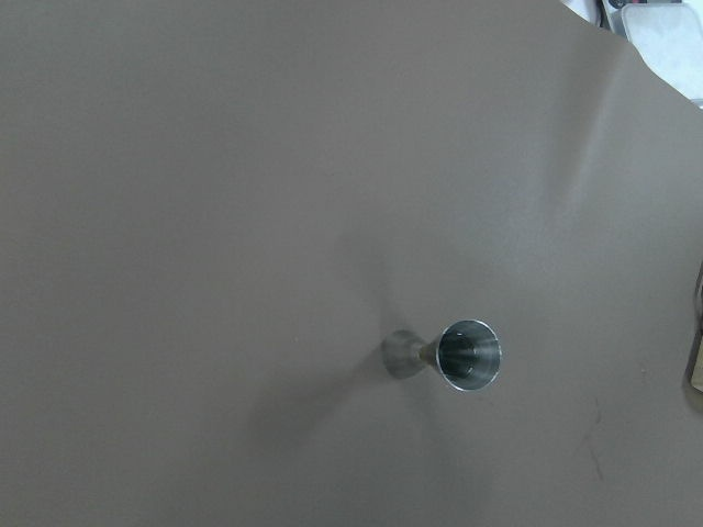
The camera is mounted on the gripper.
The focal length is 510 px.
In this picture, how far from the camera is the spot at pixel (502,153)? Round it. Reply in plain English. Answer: The camera is separated from the spot at pixel (502,153) by 50 cm.
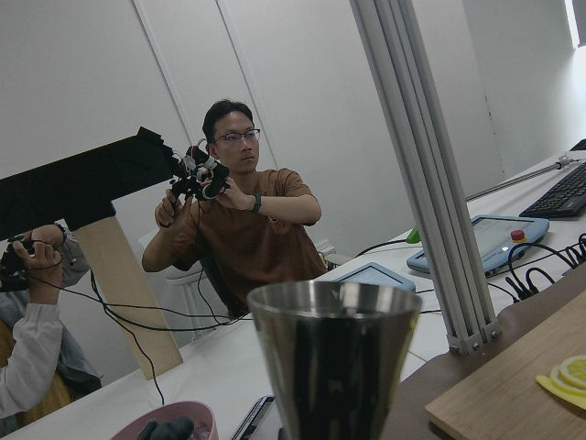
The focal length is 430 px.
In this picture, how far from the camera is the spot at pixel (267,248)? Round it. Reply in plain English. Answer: The camera is separated from the spot at pixel (267,248) by 156 cm.
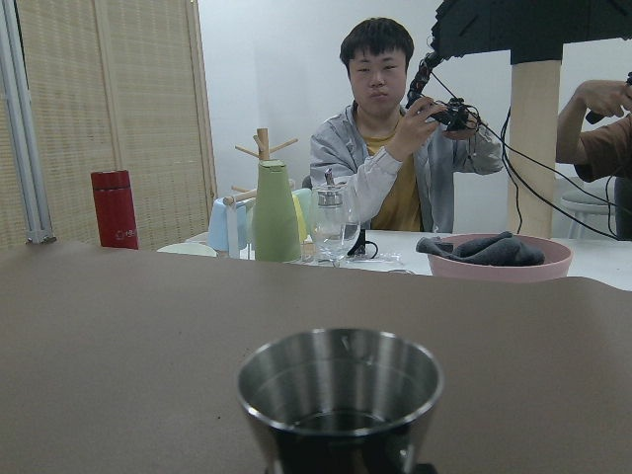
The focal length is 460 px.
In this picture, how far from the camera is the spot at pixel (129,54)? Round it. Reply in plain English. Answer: The camera is separated from the spot at pixel (129,54) by 162 cm.
